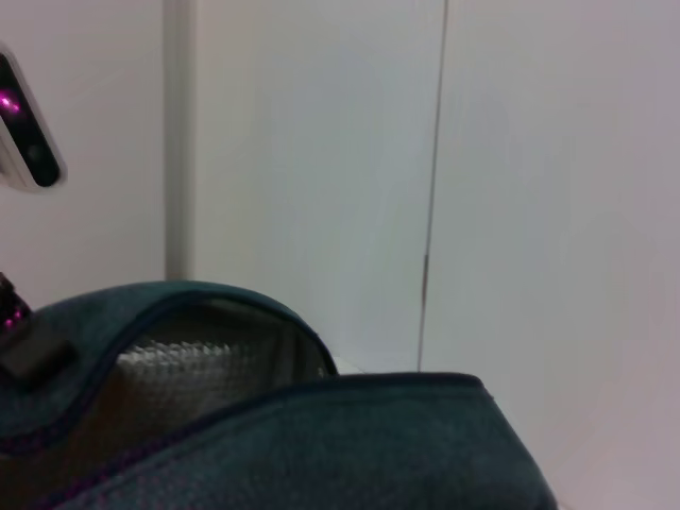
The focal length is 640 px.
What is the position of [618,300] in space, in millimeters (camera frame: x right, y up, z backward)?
(165, -26, -393)

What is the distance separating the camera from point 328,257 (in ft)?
2.38

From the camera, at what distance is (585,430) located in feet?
1.41

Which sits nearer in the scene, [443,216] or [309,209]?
[443,216]

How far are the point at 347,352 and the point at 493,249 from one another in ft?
0.86

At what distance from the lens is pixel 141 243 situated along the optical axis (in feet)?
4.16

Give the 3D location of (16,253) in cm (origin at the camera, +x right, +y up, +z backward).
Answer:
(-60.6, 0.6, -119.0)

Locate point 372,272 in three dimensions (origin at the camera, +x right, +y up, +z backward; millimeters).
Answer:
(25, -16, -651)

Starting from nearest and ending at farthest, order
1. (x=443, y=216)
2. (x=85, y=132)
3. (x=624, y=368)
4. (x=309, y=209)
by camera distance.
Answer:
(x=624, y=368) < (x=443, y=216) < (x=309, y=209) < (x=85, y=132)

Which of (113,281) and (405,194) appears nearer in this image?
(405,194)

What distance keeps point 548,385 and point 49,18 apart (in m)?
1.03

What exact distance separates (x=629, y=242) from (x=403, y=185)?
25.4 centimetres

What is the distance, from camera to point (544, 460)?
0.46m

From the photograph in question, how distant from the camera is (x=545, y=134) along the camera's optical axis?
1.404ft

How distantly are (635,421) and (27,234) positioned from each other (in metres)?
1.11

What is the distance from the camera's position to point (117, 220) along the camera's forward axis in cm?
123.9

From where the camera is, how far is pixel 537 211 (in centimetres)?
44.0

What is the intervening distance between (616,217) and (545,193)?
5.6 cm

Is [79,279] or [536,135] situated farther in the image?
[79,279]

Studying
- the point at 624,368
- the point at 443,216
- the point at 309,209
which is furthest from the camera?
the point at 309,209

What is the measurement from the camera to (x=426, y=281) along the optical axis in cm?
57.4

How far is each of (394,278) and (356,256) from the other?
0.07 m

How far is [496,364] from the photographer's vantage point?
1.626 feet
